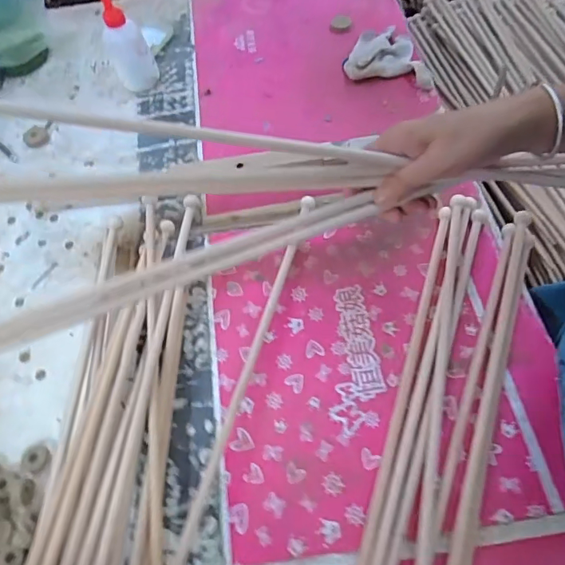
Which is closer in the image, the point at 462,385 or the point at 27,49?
the point at 462,385

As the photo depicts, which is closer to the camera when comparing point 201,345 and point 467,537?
point 467,537

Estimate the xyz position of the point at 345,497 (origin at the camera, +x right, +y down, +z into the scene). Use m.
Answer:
(0.059, 0.198, 0.438)

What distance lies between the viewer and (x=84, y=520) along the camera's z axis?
44.4 cm

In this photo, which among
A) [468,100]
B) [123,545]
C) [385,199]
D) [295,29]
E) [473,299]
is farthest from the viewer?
[468,100]

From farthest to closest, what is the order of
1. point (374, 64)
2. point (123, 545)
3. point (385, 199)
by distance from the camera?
point (374, 64)
point (123, 545)
point (385, 199)

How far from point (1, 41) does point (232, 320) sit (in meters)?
0.567

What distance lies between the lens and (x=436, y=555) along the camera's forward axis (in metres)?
0.409

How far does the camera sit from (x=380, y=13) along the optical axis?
73.8cm

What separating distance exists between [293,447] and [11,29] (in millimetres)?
715

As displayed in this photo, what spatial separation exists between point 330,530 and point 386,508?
0.177 feet

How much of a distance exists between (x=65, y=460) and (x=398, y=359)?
0.349 meters

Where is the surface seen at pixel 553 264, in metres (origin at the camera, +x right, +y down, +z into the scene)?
(0.411, -0.028, 0.693)

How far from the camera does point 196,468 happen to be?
0.463m

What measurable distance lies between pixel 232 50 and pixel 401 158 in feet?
1.591

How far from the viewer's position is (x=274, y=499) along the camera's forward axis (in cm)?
44.4

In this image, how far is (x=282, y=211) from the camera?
1.863 ft

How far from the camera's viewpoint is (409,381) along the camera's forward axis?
0.479 m

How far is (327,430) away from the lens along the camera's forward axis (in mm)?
467

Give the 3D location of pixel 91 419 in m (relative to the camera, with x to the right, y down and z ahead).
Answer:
(-0.195, 0.139, 0.483)

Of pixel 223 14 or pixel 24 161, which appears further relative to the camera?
pixel 223 14

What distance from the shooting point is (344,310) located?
0.522 m

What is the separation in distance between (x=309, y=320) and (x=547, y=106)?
12.01 inches
